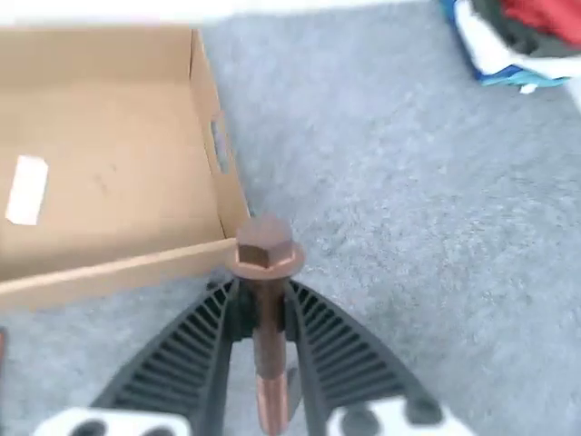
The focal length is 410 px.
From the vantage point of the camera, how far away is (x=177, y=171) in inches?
14.10

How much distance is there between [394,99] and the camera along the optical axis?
46.4 cm

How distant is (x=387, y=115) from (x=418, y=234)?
138 millimetres

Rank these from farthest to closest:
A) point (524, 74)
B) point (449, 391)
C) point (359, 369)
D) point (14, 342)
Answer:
point (524, 74) > point (449, 391) > point (14, 342) > point (359, 369)

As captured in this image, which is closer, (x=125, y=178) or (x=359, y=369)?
(x=359, y=369)

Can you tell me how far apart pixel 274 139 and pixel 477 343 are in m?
0.273

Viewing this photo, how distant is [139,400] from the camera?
79 millimetres

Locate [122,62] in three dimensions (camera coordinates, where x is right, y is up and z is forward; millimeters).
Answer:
(-142, 133, 351)

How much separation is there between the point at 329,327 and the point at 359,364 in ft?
0.048

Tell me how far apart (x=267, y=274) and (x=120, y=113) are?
0.305 meters

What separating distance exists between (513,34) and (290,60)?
262mm

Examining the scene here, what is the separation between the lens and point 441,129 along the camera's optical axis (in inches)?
18.48

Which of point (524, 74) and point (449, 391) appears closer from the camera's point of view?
point (449, 391)

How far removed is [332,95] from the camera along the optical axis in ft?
1.437

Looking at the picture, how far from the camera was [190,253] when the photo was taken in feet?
0.893

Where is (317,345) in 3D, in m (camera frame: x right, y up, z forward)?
(0.006, -0.029, 0.095)

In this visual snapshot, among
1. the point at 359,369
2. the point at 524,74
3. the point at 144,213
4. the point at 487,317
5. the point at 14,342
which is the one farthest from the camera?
the point at 524,74

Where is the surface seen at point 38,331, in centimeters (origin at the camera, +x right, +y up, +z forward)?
(-17.7, -8.0, 29.1)

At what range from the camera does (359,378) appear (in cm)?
8.3

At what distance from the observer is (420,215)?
0.418m

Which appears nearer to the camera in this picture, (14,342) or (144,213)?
(14,342)

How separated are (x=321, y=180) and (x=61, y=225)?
22.6 centimetres

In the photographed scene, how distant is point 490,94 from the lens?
1.693 feet
